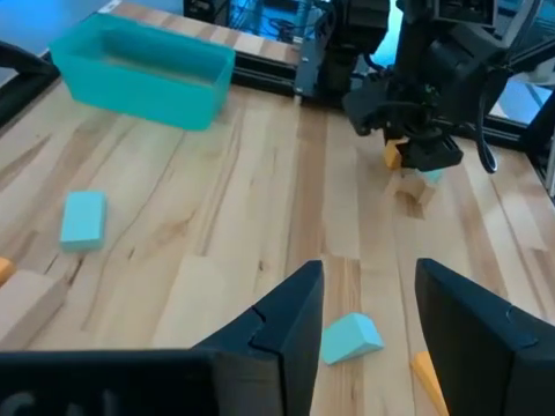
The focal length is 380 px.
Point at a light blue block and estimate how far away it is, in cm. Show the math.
Pixel: (352, 339)
Opposite edges: (342, 318), (354, 357)
Size in pixels = sqrt((354 - 342)^2 + (357 - 318)^2) = 41 px
Physical size: about 3.3 cm
Depth = focal length * physical size / size in pixels = 380 * 3.3 / 41 = 30.6 cm
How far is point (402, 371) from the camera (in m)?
0.334
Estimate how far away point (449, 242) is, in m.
0.462
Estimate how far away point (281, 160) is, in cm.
48.6
